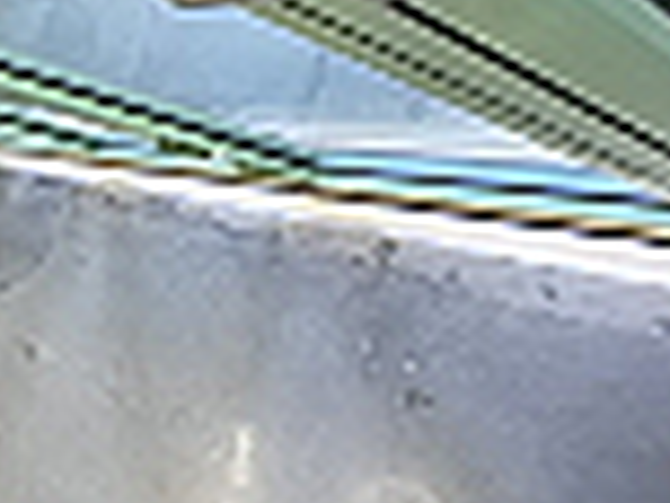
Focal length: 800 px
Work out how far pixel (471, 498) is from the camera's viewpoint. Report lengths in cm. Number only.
139
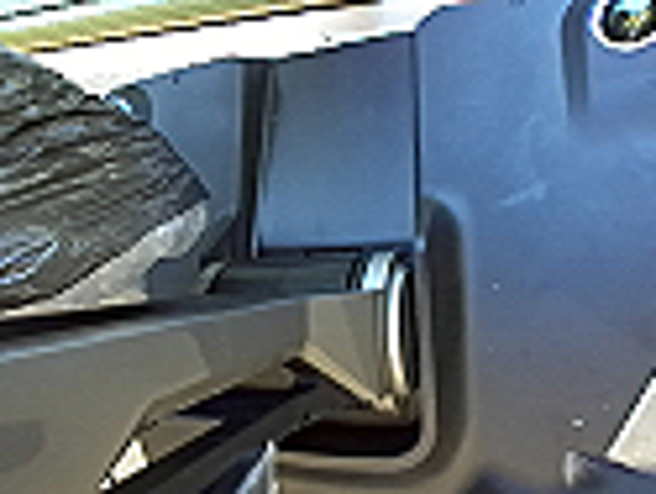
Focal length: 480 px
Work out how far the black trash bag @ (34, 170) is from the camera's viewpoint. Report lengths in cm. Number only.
26
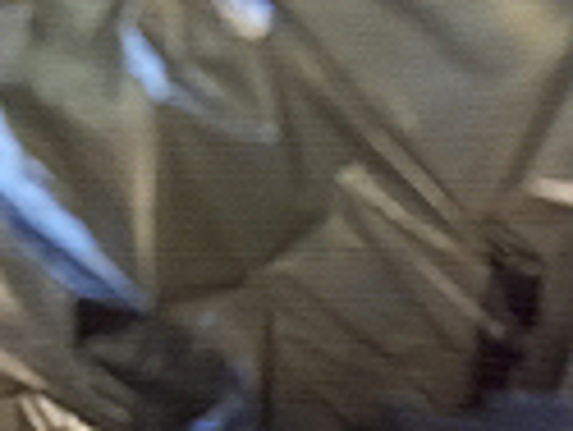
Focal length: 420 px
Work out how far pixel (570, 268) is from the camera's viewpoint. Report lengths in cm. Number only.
12
